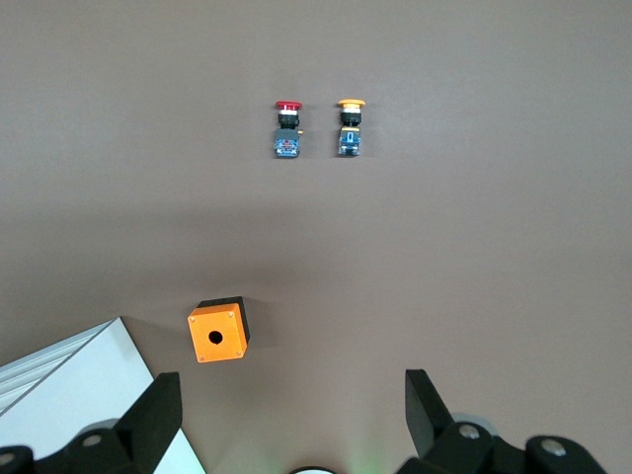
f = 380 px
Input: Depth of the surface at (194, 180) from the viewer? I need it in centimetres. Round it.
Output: The camera sees the surface at (194, 180) at a depth of 59cm.
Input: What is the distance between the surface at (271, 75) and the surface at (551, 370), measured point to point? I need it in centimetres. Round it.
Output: The segment joining the surface at (271, 75) and the surface at (551, 370) has a length of 67cm.
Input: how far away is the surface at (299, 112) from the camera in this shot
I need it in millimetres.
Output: The camera sees the surface at (299, 112) at a depth of 566mm.
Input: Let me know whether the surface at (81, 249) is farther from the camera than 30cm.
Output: yes
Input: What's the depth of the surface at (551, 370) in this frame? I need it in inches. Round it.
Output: Looking through the camera, the surface at (551, 370) is about 26in away.
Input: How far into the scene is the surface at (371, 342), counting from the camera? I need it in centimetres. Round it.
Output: The surface at (371, 342) has a depth from the camera of 64cm.
